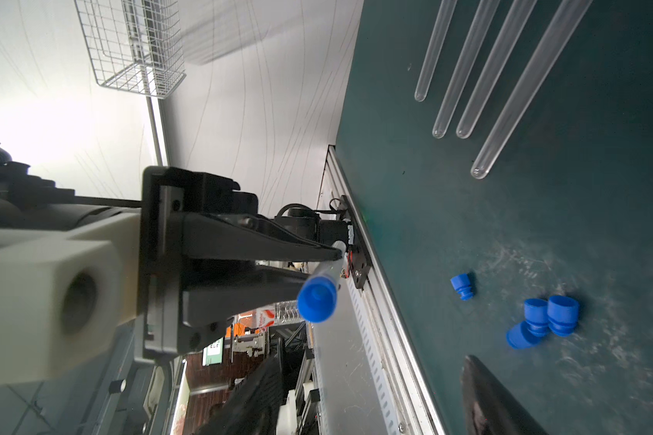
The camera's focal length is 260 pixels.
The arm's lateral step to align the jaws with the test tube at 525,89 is 12.0 centimeters to the right.
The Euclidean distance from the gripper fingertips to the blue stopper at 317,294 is 3.2 centimeters.
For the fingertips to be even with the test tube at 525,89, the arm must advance 15.9 centimeters.
